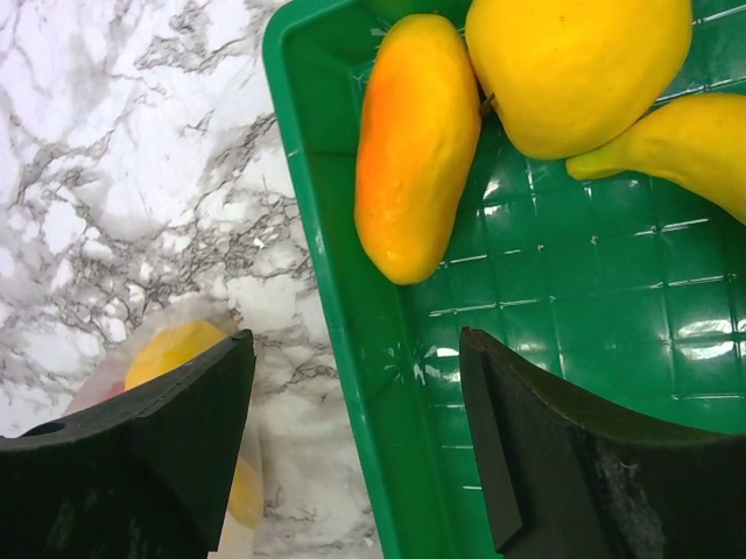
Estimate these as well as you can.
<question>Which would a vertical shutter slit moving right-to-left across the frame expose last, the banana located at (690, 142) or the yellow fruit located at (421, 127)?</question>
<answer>The yellow fruit</answer>
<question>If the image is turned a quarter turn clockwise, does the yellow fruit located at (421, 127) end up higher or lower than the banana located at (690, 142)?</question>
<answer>Higher</answer>
